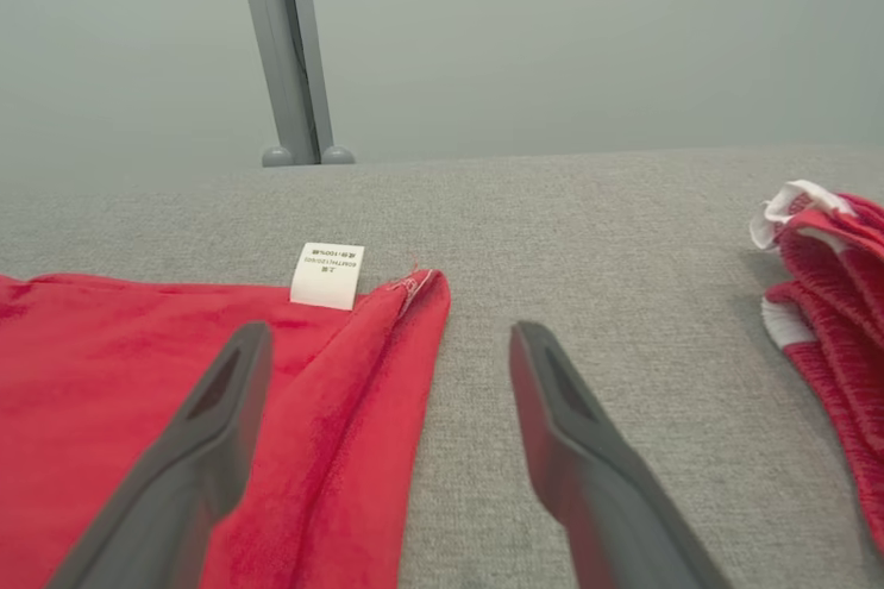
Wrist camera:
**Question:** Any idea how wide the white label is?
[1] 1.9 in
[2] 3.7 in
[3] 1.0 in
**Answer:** 3

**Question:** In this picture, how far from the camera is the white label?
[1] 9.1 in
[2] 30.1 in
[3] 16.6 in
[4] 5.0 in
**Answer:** 1

